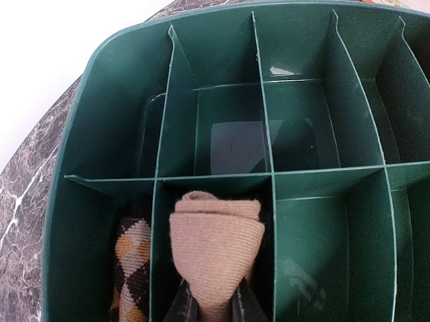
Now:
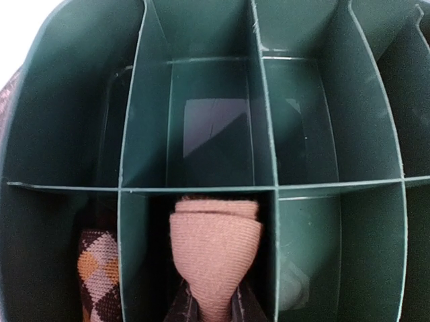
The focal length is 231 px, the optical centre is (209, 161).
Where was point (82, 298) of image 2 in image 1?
[115, 277]
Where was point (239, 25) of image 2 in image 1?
[250, 56]
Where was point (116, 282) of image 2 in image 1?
[147, 260]
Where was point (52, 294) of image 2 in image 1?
[89, 274]
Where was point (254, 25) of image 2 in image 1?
[257, 54]
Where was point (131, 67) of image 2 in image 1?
[164, 93]
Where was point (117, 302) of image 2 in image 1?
[145, 278]
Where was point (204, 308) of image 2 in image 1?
moved
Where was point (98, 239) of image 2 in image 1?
[135, 224]
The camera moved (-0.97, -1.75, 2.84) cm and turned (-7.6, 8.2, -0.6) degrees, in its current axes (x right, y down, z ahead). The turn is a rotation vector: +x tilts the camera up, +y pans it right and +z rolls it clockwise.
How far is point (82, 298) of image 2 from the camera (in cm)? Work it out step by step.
In image 1: (115, 277)
Lens distortion: too large to triangulate
Depth by eye ≈ 9.7 cm
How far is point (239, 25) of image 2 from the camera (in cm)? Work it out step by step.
In image 1: (250, 56)
Lens distortion: too large to triangulate
Depth by eye ≈ 13.5 cm
